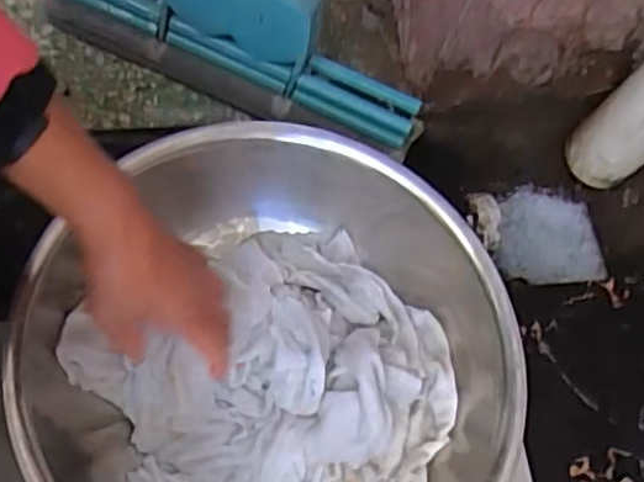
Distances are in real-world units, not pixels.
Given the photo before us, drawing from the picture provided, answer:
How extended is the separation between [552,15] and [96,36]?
42.8 centimetres

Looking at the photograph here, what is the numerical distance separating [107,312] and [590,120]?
1.831ft

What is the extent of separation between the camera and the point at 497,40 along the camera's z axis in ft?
2.242

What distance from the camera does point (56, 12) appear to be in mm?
700

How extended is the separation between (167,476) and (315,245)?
0.248 m

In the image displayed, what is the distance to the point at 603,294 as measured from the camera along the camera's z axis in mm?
760

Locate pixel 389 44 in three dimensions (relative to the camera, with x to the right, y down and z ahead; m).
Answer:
(0.072, -0.219, 0.818)

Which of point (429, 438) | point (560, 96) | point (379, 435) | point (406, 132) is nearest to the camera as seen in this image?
point (379, 435)

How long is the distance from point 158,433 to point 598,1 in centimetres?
52.6

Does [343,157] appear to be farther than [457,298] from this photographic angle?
No

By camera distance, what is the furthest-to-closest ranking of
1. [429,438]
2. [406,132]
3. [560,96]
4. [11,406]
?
[560,96], [406,132], [429,438], [11,406]

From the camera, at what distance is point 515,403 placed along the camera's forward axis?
1.883ft

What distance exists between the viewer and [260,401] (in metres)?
0.594

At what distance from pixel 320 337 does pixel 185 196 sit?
207mm

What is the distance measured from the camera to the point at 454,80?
73.0 cm

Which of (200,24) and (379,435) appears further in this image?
(200,24)

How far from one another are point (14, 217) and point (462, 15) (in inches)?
17.39

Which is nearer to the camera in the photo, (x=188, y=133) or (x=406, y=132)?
(x=188, y=133)

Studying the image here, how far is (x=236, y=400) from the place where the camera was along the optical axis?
585 millimetres

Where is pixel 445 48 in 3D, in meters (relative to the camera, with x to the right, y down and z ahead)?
(0.114, -0.181, 0.695)

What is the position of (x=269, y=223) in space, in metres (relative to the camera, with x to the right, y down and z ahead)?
(-0.051, -0.016, 0.673)

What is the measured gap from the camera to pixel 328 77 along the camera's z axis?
69.2cm

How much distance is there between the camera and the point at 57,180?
374 millimetres
